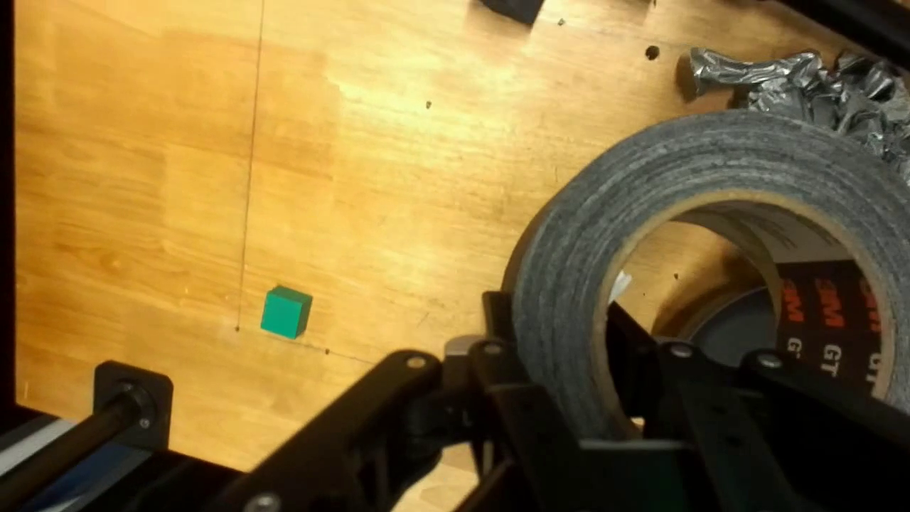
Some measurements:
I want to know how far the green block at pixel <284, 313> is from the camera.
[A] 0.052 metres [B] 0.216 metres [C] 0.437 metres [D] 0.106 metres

C

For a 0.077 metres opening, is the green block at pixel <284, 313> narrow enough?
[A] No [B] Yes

B

